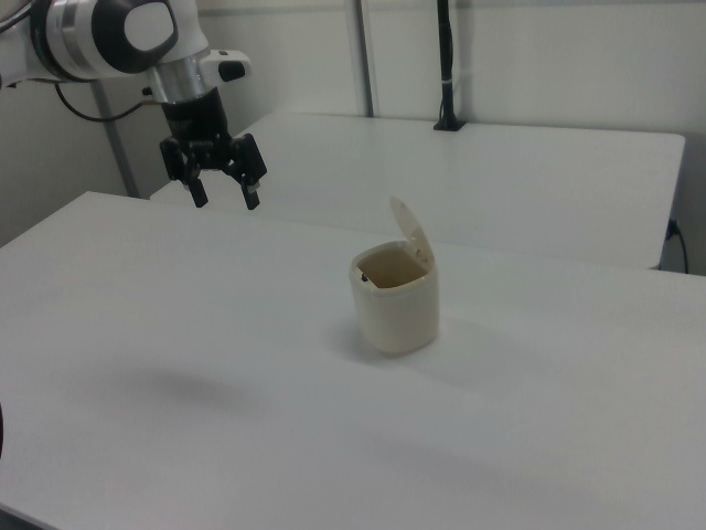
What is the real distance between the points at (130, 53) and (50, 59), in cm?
10.1
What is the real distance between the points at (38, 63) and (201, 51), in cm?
18.4
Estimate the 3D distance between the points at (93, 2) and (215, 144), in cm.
23.3
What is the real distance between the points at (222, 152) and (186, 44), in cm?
14.4
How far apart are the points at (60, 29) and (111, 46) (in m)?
0.06
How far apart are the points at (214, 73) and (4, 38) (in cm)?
23.1
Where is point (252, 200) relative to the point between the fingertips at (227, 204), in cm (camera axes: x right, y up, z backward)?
4.0, 0.3, 3.5
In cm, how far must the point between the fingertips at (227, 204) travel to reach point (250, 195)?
5.6
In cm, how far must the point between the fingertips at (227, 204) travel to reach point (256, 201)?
5.8
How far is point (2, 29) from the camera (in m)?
0.72
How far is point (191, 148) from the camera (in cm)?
90.4
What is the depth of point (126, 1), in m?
0.71
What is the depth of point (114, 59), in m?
0.72
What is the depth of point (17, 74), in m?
0.74
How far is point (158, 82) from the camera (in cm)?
81.9
